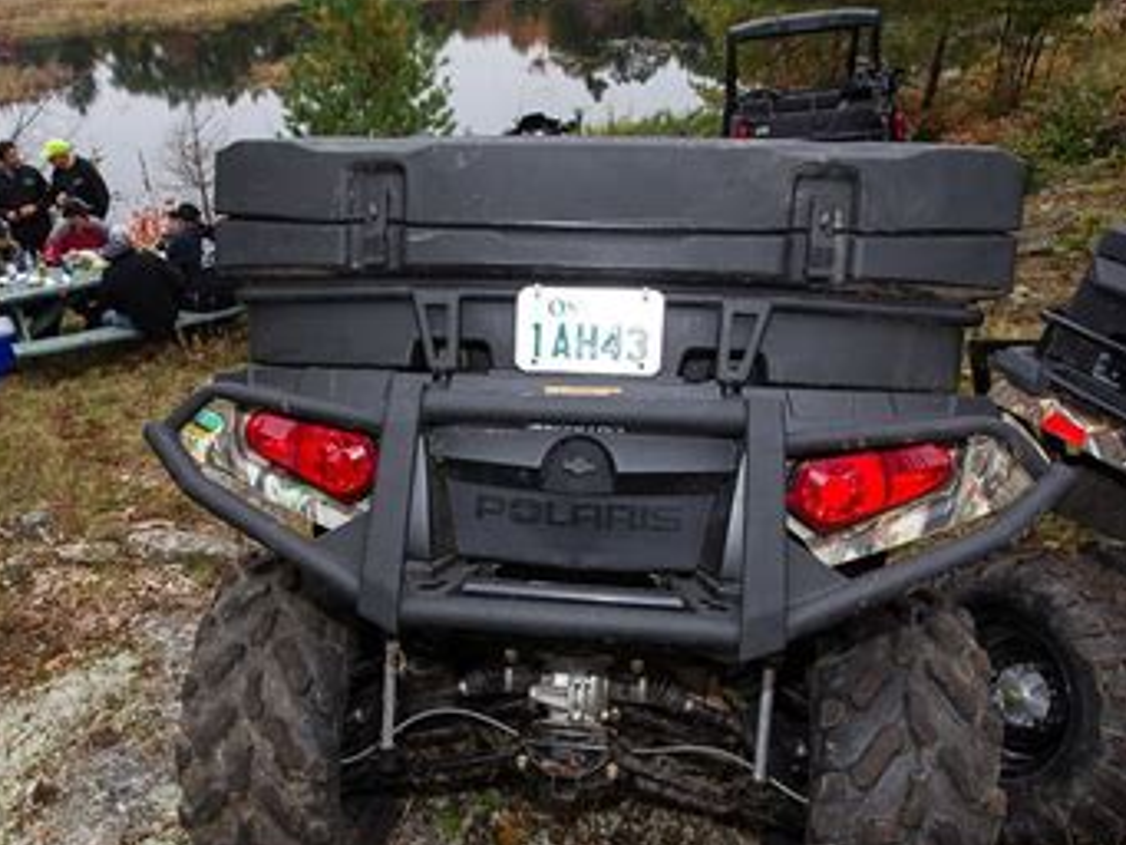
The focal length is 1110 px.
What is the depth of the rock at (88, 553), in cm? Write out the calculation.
Endpoints: (54, 552), (122, 552)
True size ≈ 32.5 cm
Size in the image = 122 - 54 = 68 px
Depth = focal length × true size / size in the image = 1110 × 32.5 / 68 = 530.5 cm
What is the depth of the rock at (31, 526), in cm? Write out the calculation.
Endpoints: (2, 530), (55, 522)
True size ≈ 26.8 cm
Size in the image = √((55 - 2)² + (530 - 522)²) = 54 px
Depth = focal length × true size / size in the image = 1110 × 26.8 / 54 = 550.9 cm
